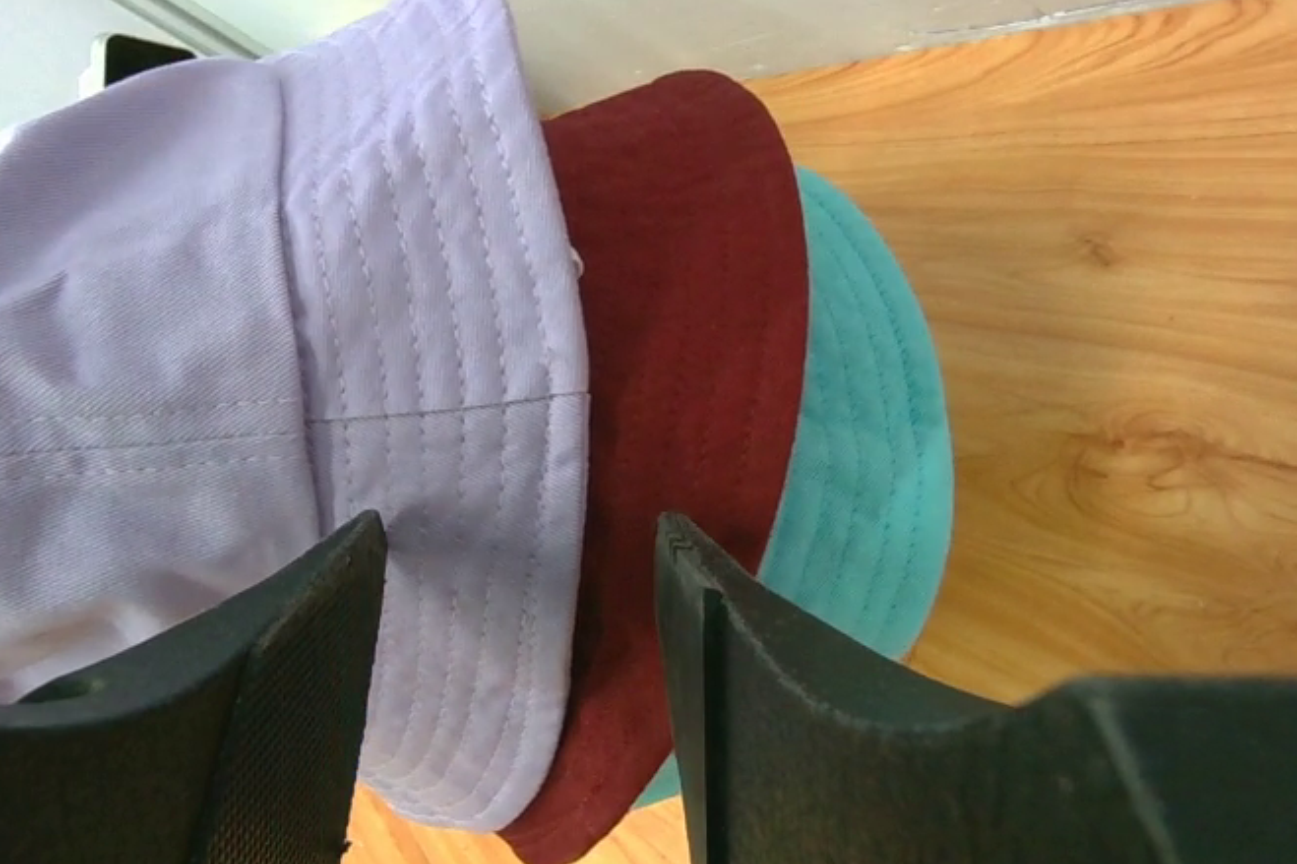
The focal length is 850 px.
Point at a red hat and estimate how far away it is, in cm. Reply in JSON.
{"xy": [672, 160], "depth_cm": 17.3}
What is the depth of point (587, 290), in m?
0.164
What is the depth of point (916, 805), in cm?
4.7
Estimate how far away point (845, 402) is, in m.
0.174
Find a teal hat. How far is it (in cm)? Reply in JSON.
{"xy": [863, 522], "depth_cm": 17.1}
